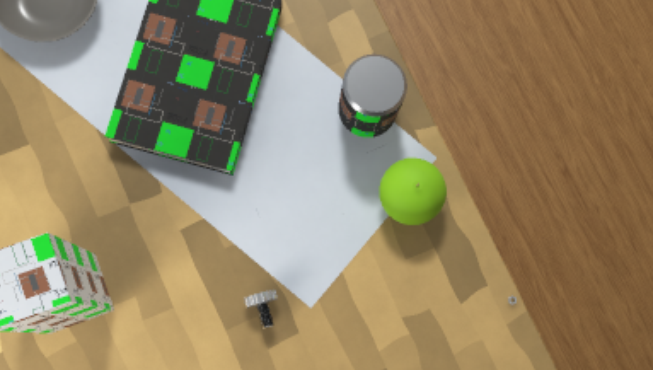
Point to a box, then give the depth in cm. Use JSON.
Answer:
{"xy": [40, 285], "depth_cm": 84.0}

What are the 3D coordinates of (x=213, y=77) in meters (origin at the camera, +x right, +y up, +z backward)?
(-0.136, 0.130, -1.066)

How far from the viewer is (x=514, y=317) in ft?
3.459

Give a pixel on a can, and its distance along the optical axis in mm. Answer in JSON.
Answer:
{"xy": [372, 94], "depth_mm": 984}

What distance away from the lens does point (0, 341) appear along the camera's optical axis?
1028 millimetres

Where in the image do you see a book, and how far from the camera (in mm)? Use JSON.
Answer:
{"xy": [195, 70], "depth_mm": 1066}

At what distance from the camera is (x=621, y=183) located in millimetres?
1814

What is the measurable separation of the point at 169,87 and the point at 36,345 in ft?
1.119

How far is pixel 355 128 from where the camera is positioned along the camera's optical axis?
105.7 cm

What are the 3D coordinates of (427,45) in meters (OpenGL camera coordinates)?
(0.217, 0.299, -1.853)

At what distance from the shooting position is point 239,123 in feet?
3.466

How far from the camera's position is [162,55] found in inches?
42.05

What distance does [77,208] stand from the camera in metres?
1.060

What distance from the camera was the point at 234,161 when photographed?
41.29 inches
